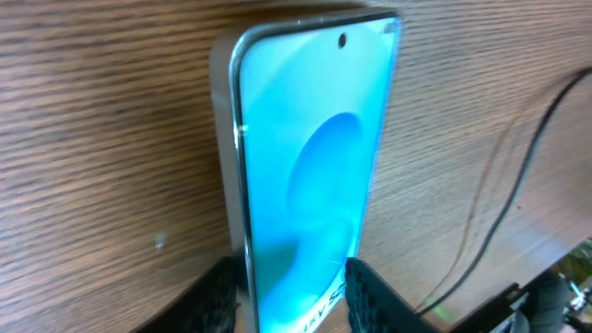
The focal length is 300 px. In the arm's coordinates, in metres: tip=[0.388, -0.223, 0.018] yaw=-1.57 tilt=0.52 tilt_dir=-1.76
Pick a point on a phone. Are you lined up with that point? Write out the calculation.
Phone: pixel (302, 68)
Spot straight below the gripper: (279, 250)
Gap right in the image ≈ 0.009 m
Gap up in the image ≈ 0.059 m
Image right, in the arm's axes = (cos(yaw), sin(yaw)) = (cos(-1.57), sin(-1.57)) = (0.001, -1.000)
Image up, in the arm's axes = (-sin(yaw), cos(yaw)) = (1.000, 0.001)
Move = gap right × image right + gap up × image up = 0.009 × (0.001, -1.000) + 0.059 × (1.000, 0.001) = (0.059, -0.009) m
New position = tip + move = (0.388, -0.223) + (0.059, -0.009) = (0.447, -0.232) m
Length of the move = √(0.059² + (-0.009)²) = 0.060 m
Lined up (within 0.02 m)? 0.060 ≥ 0.02, so no
